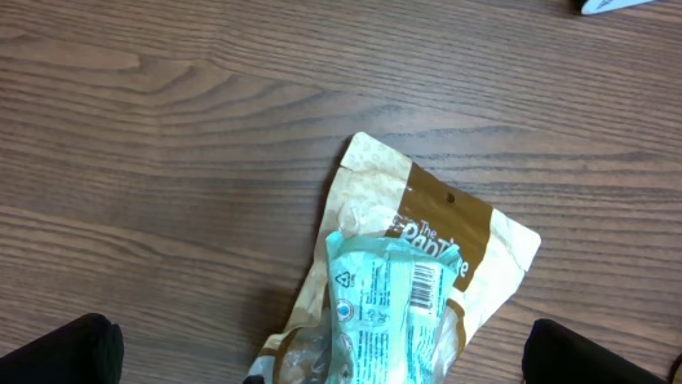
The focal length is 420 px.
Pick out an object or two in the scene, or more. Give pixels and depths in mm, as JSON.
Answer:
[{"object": "teal packet", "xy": [390, 307], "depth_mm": 242}]

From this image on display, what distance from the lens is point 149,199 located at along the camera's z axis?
0.29 metres

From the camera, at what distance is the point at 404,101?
0.981 ft

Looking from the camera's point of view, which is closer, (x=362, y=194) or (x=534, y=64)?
(x=362, y=194)

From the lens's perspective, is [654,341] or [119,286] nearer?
[119,286]

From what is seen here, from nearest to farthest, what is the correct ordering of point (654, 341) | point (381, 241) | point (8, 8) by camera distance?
point (381, 241) < point (8, 8) < point (654, 341)

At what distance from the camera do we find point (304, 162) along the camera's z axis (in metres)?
0.29

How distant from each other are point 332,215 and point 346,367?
0.09 metres

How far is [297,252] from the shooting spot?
0.29m

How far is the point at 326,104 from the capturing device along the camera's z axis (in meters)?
0.30

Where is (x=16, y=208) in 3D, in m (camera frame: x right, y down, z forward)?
(-0.231, 0.012, 0.283)

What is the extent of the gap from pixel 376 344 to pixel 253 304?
0.326 ft

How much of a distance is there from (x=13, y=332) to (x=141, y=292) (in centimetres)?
9.7

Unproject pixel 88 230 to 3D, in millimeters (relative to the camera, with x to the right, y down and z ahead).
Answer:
(-179, 28, 286)

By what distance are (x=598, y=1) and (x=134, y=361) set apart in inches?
15.81

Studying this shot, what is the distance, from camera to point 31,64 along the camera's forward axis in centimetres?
28.2

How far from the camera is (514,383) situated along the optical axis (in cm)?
30.7

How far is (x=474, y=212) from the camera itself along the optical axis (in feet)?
0.95
